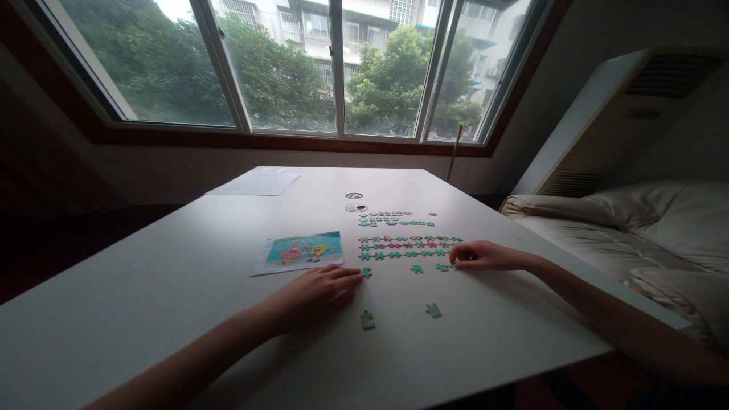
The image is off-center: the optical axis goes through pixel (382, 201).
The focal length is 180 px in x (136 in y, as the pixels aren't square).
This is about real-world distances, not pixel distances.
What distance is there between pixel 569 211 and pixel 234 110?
8.474 ft

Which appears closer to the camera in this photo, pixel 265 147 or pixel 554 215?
pixel 554 215

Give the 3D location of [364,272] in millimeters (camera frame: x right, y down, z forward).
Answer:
(-32, 164, 304)

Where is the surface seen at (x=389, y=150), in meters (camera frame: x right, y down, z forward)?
(0.055, -0.610, 1.595)

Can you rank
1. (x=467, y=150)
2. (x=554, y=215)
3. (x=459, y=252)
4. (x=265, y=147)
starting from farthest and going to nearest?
1. (x=467, y=150)
2. (x=265, y=147)
3. (x=554, y=215)
4. (x=459, y=252)

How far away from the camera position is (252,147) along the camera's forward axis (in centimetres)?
147.2

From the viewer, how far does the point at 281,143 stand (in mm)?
1450

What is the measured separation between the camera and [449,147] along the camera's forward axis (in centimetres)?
167.0

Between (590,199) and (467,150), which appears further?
(467,150)

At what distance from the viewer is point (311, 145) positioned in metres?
1.461

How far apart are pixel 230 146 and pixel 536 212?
8.214ft

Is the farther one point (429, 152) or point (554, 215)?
point (429, 152)

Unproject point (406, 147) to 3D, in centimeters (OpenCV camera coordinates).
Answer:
(20.8, -63.5, 156.6)

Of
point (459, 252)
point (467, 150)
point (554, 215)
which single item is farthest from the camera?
point (467, 150)

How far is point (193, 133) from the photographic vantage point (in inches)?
53.77

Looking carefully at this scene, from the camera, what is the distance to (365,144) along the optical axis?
1475 mm

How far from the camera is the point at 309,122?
6.255 metres

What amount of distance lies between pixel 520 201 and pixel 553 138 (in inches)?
32.40

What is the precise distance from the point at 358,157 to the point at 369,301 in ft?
5.116

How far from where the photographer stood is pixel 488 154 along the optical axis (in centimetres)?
192.3

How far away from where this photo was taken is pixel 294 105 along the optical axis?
6.627 m

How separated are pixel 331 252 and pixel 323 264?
37 mm

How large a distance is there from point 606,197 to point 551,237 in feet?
3.008
